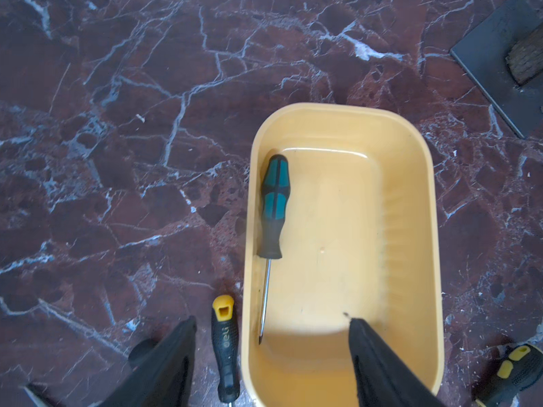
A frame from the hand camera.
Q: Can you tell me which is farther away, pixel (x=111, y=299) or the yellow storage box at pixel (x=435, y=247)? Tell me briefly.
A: Farther: pixel (x=111, y=299)
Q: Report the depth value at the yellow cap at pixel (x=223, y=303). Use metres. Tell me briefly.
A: The yellow cap at pixel (x=223, y=303) sits about 0.216 m away.
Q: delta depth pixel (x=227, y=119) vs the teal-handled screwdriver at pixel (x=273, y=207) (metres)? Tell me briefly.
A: Estimated 0.038 m.
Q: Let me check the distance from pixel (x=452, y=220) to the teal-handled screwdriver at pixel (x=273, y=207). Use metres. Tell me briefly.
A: Roughly 0.221 m in a straight line.
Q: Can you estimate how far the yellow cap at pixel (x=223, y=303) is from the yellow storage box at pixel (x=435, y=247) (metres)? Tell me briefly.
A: That's roughly 0.194 m.
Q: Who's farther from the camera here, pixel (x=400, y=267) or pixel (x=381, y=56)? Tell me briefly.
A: The farther one is pixel (x=381, y=56).
